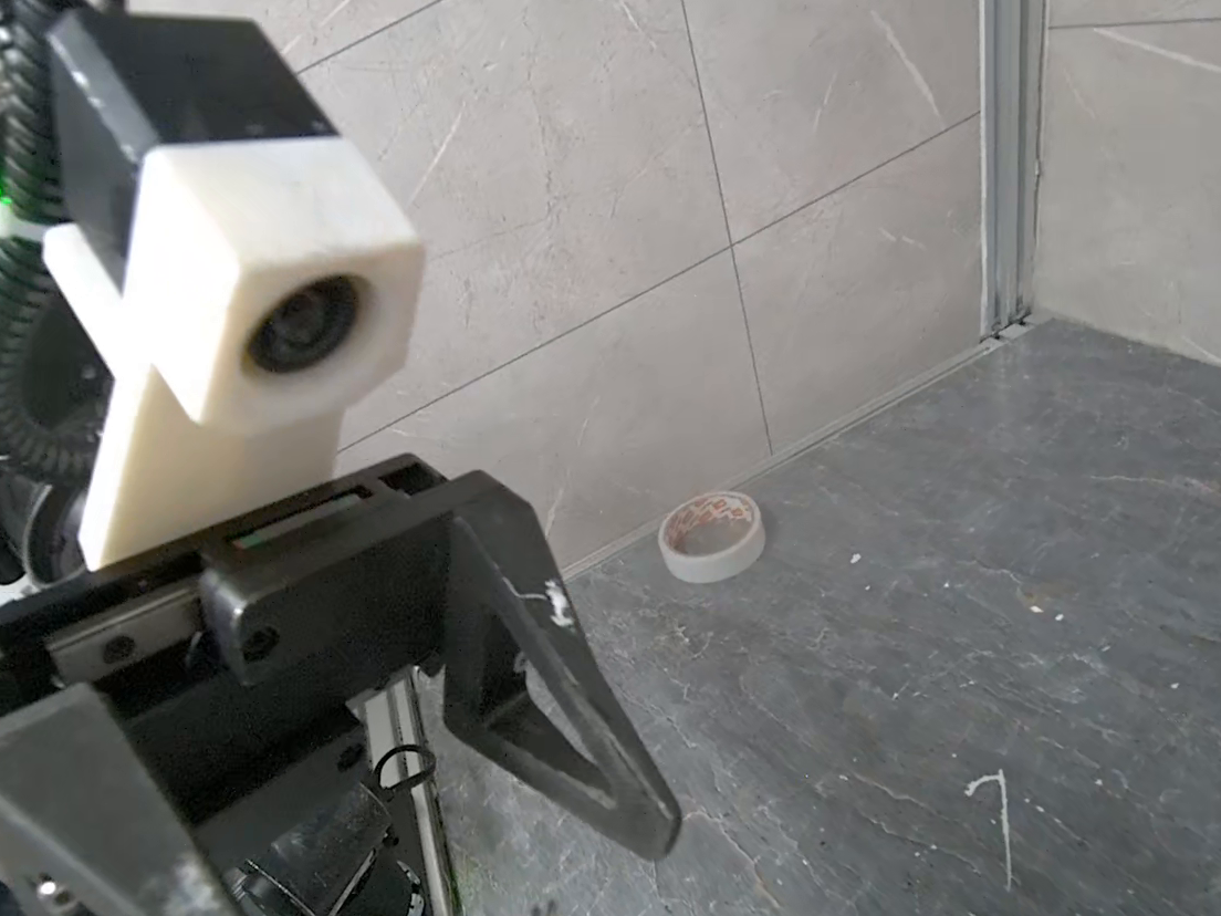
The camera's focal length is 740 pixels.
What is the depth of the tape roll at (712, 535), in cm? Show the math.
Real span ≈ 9.3 cm
Edge pixels: (661, 554), (762, 521)
Apparent span = √((762 - 661)² + (554 - 521)²) = 106 px
Depth = focal length · real span / apparent span = 740 · 9.3 / 106 = 64.9 cm
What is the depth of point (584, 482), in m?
0.767
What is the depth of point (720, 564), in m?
0.631
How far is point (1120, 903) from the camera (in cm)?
36.6
